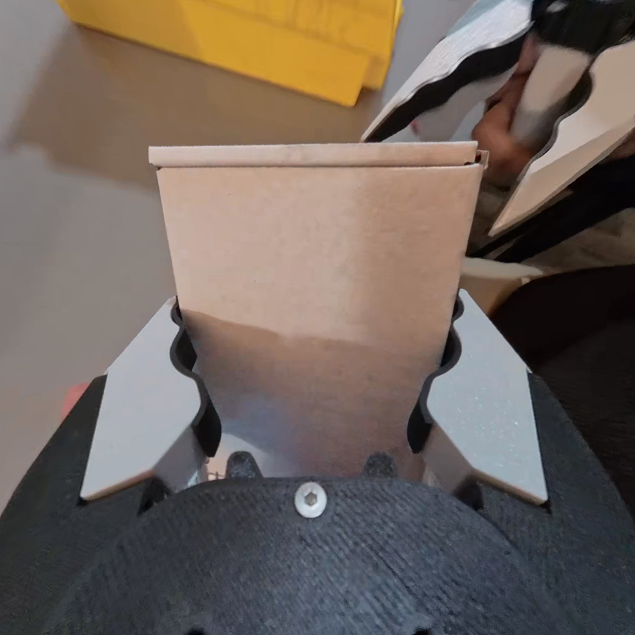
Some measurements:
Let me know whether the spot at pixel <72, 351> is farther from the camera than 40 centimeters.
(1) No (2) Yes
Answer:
1
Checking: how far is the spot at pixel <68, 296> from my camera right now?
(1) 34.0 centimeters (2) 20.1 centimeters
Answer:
2
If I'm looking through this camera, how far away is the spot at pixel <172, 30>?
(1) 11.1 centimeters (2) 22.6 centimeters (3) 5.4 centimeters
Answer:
2
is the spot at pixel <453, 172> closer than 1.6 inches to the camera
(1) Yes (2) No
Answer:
2
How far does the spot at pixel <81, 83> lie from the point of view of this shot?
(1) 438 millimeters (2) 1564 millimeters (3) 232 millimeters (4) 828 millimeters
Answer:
3
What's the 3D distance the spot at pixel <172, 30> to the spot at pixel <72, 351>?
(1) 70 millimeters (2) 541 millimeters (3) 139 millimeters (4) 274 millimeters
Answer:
4
